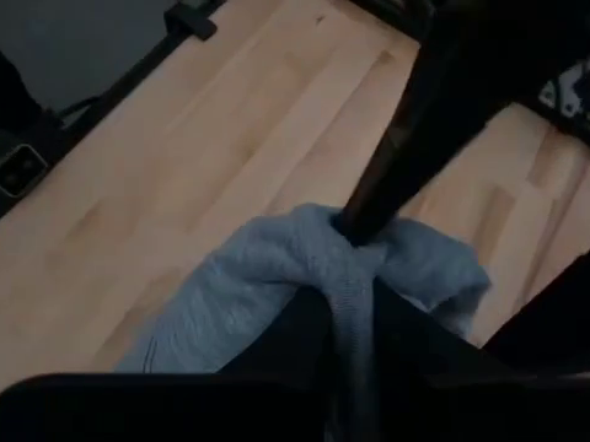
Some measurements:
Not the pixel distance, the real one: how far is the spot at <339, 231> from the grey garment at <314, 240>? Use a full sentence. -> Between the spot at <339, 231> and the grey garment at <314, 240>, the distance is 0.7 cm.
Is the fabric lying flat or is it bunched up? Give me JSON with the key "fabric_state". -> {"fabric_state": "bunched up"}
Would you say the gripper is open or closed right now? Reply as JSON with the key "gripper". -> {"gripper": "closed"}
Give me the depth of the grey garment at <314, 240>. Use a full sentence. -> Seen from the camera, the grey garment at <314, 240> lies at a depth of 10.5 cm.
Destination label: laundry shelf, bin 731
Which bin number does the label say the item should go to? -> Bin 731
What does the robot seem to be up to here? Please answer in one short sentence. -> It seems to be handling a piece of cloth on a wooden tabletop.
